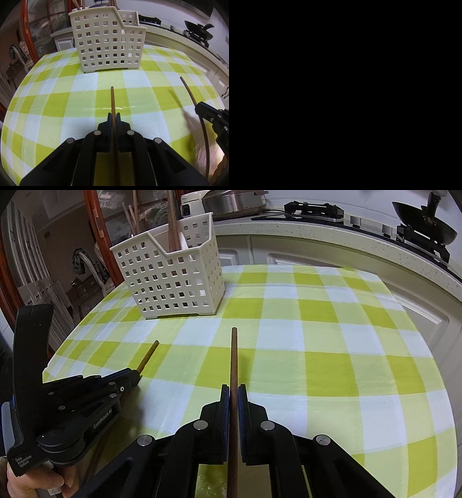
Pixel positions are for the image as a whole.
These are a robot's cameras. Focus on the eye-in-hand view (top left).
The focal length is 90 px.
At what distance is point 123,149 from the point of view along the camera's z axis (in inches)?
2.56

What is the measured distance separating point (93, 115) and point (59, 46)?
0.997 metres

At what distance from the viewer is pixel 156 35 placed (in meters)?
0.370

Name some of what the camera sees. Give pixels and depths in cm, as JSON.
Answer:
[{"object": "white basket", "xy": [106, 43], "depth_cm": 15.4}, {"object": "brown chopstick", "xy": [112, 100], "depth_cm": 14.6}]

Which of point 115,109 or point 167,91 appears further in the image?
point 167,91

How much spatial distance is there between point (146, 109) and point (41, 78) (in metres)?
0.306

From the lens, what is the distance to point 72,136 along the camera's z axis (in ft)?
0.365

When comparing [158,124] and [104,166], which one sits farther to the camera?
[158,124]

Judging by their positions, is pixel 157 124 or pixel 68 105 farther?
pixel 68 105

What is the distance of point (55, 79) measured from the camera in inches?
7.84

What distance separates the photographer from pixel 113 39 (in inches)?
5.99

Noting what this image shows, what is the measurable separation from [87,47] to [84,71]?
0.237 feet

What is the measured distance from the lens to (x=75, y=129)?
119mm

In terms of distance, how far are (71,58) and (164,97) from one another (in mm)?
310

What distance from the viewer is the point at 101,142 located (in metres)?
0.069

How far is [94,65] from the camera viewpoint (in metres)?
0.194

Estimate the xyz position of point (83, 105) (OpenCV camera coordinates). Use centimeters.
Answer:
(-5.3, 2.0, 14.7)

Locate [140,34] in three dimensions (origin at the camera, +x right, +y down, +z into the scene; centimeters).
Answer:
(5.3, -11.9, 14.2)
